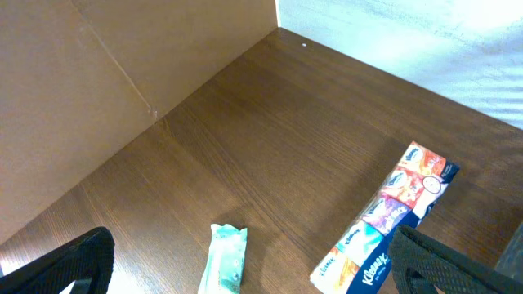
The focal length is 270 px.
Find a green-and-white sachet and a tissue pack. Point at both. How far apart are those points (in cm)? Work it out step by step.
Green-and-white sachet: at (225, 257), depth ≈ 38.6 cm
Tissue pack: at (384, 224), depth ≈ 35.6 cm
Gap in the image plane ≈ 22.6 cm
Depth gap = 38.6 − 35.6 = 3.0 cm
Straight-line distance = √(gap in the image plane² + depth gap²) = √(22.6² + 3.0²) = 22.8 cm
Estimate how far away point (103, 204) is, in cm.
51.2
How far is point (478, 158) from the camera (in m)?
0.448
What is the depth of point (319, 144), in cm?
51.0
